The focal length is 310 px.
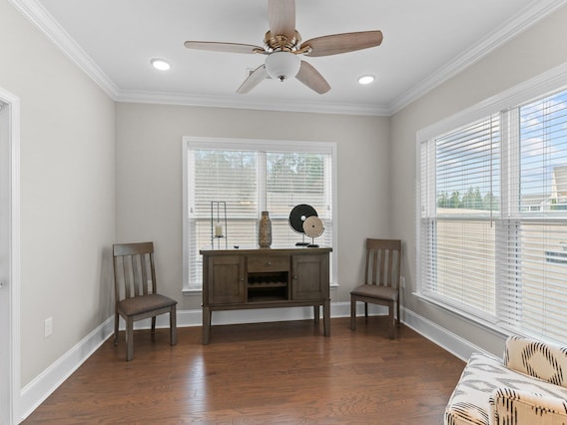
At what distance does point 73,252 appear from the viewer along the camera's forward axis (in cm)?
261

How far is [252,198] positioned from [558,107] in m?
2.81

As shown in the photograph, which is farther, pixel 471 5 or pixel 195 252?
pixel 195 252

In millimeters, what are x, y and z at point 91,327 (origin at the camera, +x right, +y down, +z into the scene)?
(-1831, 1097, 2957)

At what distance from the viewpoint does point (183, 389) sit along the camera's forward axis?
2330 mm

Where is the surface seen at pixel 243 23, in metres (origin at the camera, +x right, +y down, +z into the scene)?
(-0.29, -1.37, 2.26)

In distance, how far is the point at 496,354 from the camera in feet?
8.17

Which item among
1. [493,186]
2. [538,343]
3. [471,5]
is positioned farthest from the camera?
[493,186]

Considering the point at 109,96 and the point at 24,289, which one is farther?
the point at 109,96

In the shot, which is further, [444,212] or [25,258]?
[444,212]

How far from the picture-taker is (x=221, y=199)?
12.2 ft

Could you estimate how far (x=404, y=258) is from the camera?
148 inches

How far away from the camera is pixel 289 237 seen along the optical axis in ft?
12.7

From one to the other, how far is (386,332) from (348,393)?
132cm

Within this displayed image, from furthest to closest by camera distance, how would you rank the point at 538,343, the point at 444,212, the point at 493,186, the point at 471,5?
the point at 444,212 > the point at 493,186 > the point at 471,5 > the point at 538,343

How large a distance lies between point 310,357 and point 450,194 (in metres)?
2.06

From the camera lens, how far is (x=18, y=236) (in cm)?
193

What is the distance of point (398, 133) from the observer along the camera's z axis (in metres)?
3.90

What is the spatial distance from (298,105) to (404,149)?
4.51 feet

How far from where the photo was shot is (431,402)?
2.19 m

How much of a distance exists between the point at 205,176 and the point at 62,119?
152 cm

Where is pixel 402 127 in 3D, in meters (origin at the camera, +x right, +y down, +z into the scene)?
(1.44, -1.03, 3.81)

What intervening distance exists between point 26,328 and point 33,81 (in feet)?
5.39
